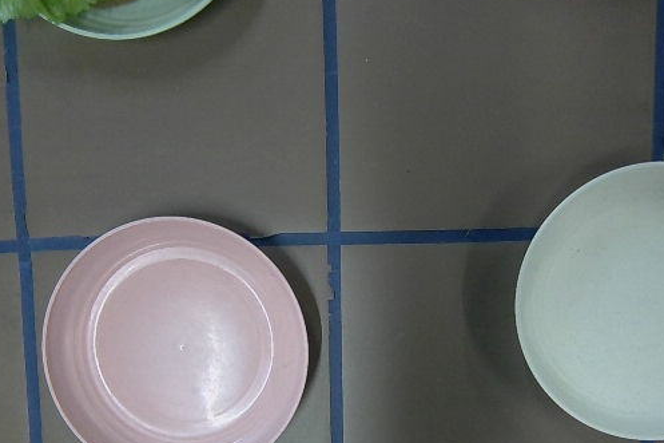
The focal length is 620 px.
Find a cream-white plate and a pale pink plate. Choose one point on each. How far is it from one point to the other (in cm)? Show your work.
Cream-white plate: at (652, 303), depth ≈ 46.6 cm
Pale pink plate: at (175, 349), depth ≈ 48.8 cm
Offset across the image ≈ 36.7 cm
Depth offset = 48.8 − 46.6 = 2.2 cm
Straight-line distance = √(offset across the image² + depth offset²) = √(36.7² + 2.2²) = 36.8 cm
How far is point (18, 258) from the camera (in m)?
0.49
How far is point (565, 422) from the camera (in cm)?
48.4
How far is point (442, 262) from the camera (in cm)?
47.5
